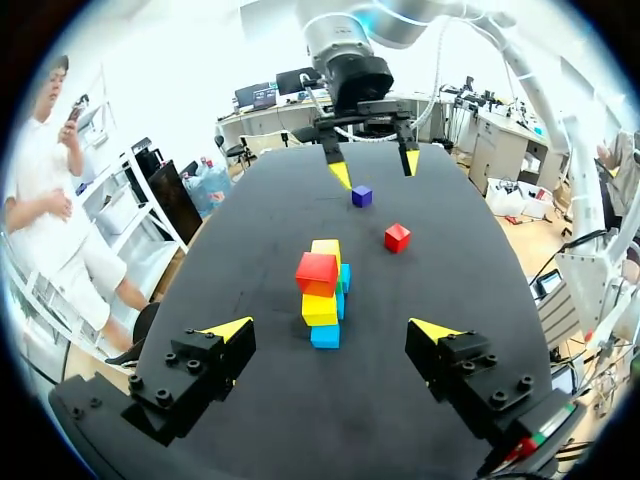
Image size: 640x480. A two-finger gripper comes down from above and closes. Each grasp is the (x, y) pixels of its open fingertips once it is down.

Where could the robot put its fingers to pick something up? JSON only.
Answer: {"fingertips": [[380, 233], [410, 254]]}

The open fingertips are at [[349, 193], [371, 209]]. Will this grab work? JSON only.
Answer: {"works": true}

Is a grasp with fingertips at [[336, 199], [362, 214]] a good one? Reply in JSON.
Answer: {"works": false, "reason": "misses"}

